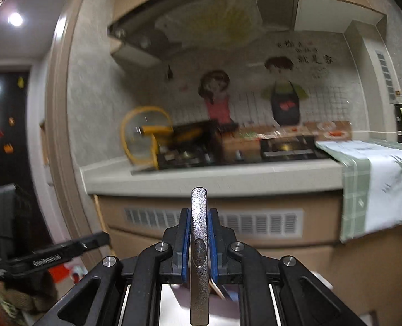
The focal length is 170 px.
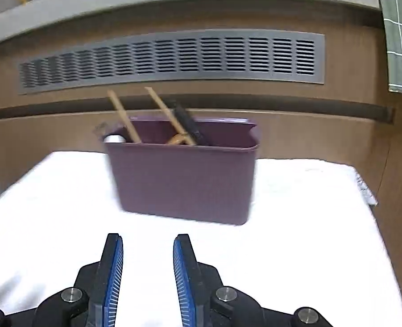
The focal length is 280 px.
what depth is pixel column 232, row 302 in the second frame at roughly 76 mm
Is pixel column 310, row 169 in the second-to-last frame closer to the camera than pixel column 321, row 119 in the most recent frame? yes
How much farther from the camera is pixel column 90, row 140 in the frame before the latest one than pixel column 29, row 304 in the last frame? 447 mm
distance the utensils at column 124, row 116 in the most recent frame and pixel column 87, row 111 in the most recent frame roughly 174 mm
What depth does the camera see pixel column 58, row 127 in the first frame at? roughly 497 mm
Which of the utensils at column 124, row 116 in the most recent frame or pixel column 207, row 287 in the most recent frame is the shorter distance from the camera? pixel column 207, row 287 in the most recent frame
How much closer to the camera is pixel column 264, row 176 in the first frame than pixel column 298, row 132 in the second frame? 98 mm
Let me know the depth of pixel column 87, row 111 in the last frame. roughly 495 mm
